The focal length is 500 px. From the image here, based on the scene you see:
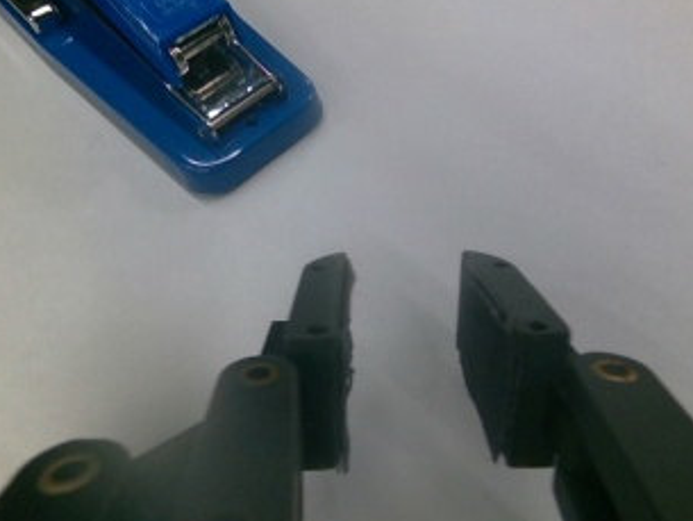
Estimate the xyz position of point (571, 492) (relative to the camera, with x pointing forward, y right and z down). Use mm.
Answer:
(65, 30, 31)

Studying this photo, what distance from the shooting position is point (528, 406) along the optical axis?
0.235 ft

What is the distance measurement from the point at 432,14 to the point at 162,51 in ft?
0.32

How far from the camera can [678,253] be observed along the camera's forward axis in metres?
0.13

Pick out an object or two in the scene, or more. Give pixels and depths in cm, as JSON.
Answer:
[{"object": "stapler", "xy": [167, 76], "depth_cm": 13.7}, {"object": "bare counter", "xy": [616, 139], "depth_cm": 15.1}]

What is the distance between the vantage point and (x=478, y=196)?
0.469 ft

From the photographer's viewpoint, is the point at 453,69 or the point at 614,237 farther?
the point at 453,69

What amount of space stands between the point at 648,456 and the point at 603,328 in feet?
0.26

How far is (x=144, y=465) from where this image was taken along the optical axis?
64 millimetres

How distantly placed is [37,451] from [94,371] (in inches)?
0.82

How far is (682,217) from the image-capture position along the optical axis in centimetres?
13.8

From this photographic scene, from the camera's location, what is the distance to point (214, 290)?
0.436 ft

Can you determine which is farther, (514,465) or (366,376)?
(366,376)

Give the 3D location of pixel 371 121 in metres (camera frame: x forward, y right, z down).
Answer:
(0.156, 0.008, -0.044)

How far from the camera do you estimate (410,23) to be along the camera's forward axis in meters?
0.17

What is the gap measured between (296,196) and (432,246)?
4.2cm

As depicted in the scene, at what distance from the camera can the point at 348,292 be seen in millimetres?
93

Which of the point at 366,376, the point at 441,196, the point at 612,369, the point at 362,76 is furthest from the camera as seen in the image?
the point at 362,76
